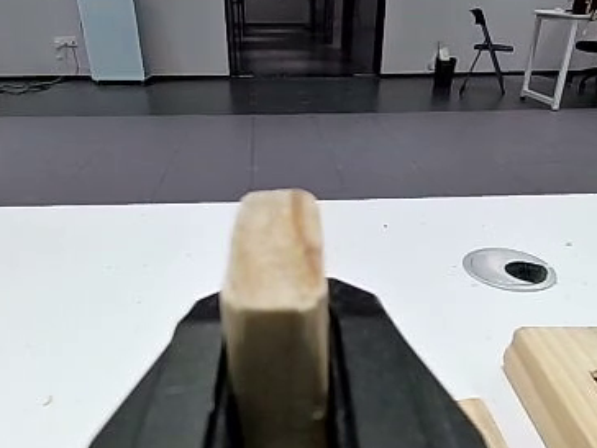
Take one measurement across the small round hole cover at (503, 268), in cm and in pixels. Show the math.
True size ≈ 6.2 cm
Edges: (463, 260), (554, 278)
Size in the image = sqrt((554 - 463)^2 + (278 - 260)^2) = 93 px
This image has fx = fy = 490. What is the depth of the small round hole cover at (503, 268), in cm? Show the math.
Depth = focal length * true size / size in the image = 490 * 6.2 / 93 = 32.7 cm
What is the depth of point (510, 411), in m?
0.232
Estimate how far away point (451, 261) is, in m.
0.357
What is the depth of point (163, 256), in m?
0.358
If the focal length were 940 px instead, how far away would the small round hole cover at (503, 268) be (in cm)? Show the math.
Depth = focal length * true size / size in the image = 940 * 6.2 / 93 = 62.7 cm
